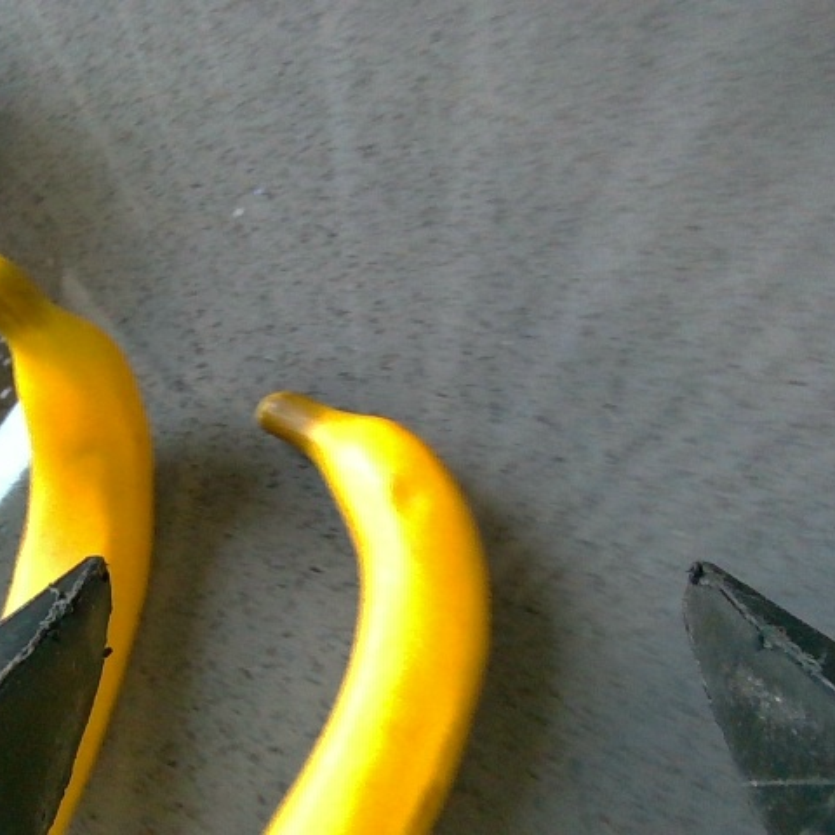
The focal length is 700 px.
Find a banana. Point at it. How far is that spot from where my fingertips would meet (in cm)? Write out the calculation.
Where the fingertips would meet: pixel (395, 581), depth ≈ 10.0 cm
Banana: pixel (91, 496), depth ≈ 21.6 cm
Ahead = object depth - fingertip depth = 21.6 - 10.0 = 11.6 cm
Right of the fingertips ≈ -8.6 cm
Down from the fingertips ≈ 0.0 cm
Straight-line distance = √(ahead² + right² + down²) = √(11.6² + (-8.6)² + 0.0²) = 14.4 cm
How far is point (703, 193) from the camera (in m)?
0.275
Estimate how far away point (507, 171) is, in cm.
28.7
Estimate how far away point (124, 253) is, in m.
0.295
